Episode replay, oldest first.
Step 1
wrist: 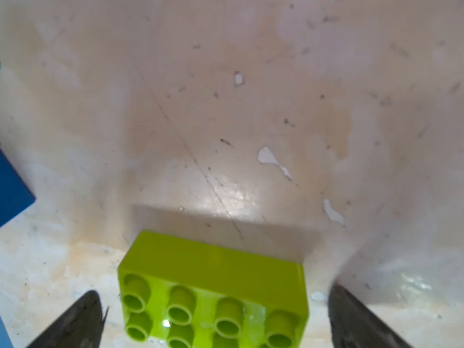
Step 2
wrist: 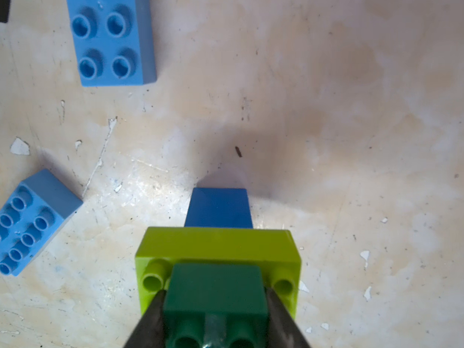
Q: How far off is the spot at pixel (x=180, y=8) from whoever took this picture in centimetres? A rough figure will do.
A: 12 centimeters
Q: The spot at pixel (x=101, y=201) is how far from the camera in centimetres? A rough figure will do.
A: 16 centimeters
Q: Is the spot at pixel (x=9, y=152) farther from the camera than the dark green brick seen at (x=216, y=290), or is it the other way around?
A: The spot at pixel (x=9, y=152)
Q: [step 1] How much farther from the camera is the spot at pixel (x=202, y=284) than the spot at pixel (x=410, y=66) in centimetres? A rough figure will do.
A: 2 centimeters
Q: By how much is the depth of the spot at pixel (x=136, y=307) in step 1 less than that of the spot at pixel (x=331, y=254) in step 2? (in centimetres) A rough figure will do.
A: 7 centimeters
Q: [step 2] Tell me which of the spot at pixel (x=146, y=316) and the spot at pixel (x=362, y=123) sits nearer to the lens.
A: The spot at pixel (x=146, y=316)
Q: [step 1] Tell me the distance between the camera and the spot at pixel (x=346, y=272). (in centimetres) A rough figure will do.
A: 10 centimeters
